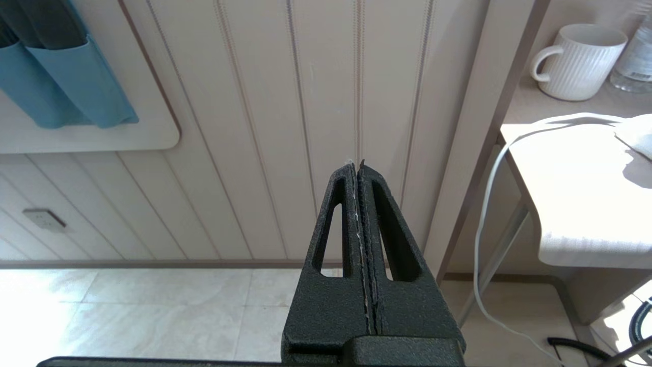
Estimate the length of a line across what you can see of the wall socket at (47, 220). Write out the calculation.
Actual size ≈ 11.2 cm
Edges: (31, 208), (63, 232)
Size in pixels = √((63 − 31)² + (232 − 208)²) = 40 px
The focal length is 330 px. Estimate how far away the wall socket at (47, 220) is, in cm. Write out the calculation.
Depth = focal length × actual size / size in pixels = 330 × 11.2 / 40 = 92.4 cm
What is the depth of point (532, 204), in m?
0.41
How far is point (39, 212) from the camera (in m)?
0.96
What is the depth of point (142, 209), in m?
0.94
